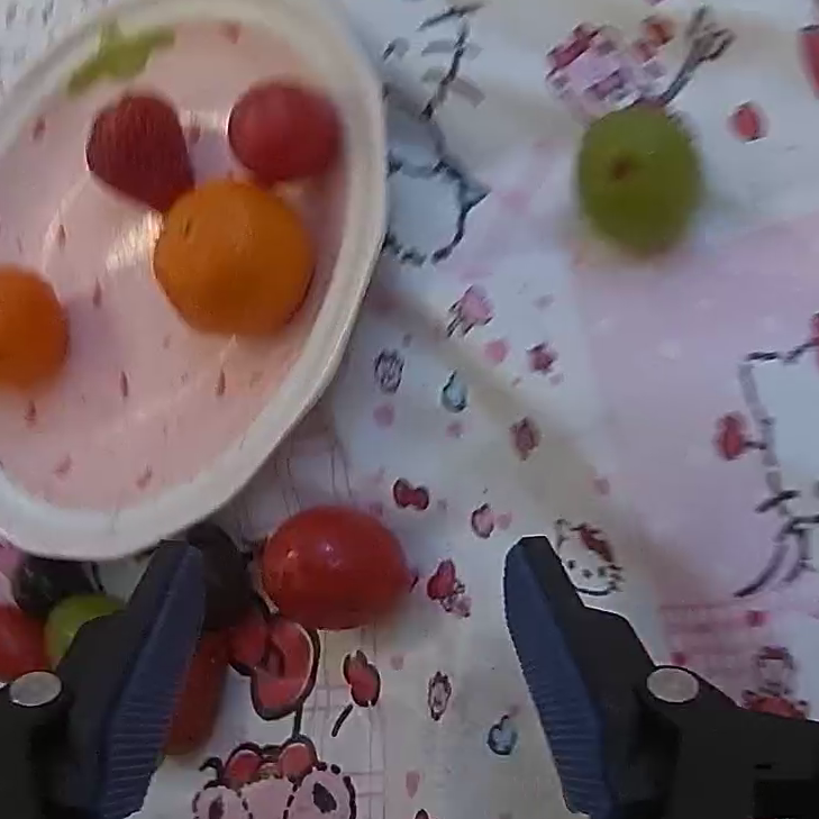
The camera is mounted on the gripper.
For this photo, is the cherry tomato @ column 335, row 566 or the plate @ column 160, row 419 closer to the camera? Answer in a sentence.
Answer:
The closer one is the cherry tomato.
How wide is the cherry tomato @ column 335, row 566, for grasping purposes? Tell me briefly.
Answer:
Approximately 3.3 centimetres.
